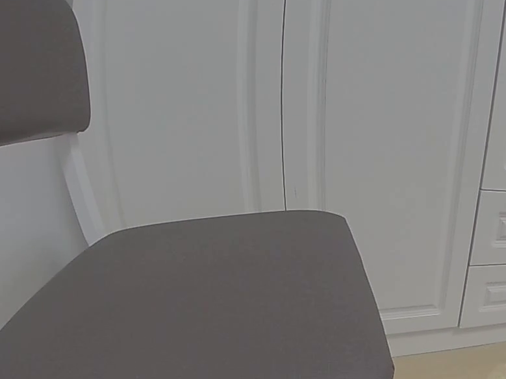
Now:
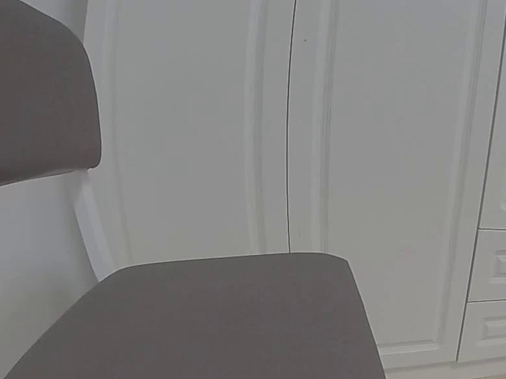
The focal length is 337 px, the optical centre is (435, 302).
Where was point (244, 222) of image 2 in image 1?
[239, 184]
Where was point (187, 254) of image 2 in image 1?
[181, 219]
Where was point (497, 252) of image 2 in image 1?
[500, 214]
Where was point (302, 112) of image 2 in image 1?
[297, 69]
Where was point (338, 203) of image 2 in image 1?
[335, 162]
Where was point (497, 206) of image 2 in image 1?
[500, 167]
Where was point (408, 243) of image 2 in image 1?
[408, 204]
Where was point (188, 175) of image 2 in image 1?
[181, 137]
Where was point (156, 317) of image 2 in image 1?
[146, 274]
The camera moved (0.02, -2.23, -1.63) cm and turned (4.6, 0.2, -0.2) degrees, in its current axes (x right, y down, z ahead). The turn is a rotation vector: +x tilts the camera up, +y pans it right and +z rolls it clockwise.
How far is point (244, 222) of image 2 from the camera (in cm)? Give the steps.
Same point in image 1: (239, 184)
Lens distortion: too large to triangulate
Depth: about 57.3 cm
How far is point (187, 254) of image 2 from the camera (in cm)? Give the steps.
Same point in image 1: (181, 219)
Lens distortion: too large to triangulate
Depth: about 55.7 cm
